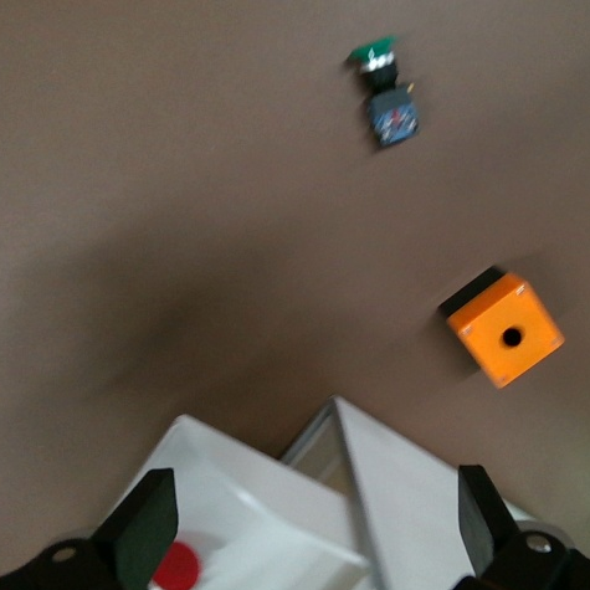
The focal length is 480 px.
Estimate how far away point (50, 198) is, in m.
0.403
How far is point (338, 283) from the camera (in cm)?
46.2
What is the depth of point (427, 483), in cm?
45.6
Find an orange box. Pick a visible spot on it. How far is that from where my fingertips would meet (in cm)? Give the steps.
Where the fingertips would meet: pixel (317, 475), depth: about 16.4 cm
Orange box: pixel (497, 316), depth: about 42.7 cm
Forward = object depth - fingertip depth = 42.7 - 16.4 = 26.3 cm
Right of the fingertips: about 14.2 cm
Down from the fingertips: about -4.6 cm
Distance = sqrt(forward^2 + right^2 + down^2) = sqrt(26.3^2 + 14.2^2 + (-4.6)^2) = 30.2 cm
